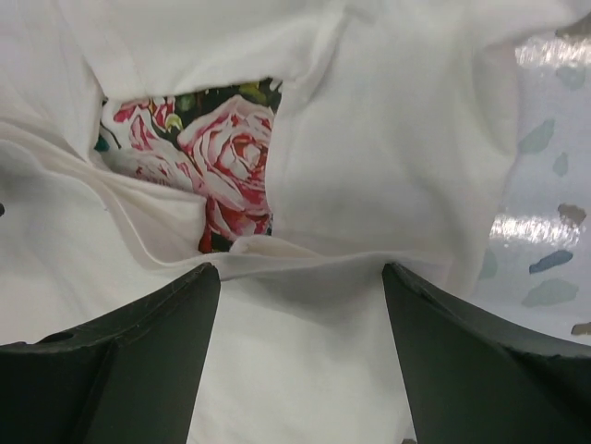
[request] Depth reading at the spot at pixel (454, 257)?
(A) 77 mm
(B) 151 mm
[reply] (B) 151 mm
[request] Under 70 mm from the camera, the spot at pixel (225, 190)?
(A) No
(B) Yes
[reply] (A) No
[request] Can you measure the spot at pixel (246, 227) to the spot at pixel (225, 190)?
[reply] 21 mm
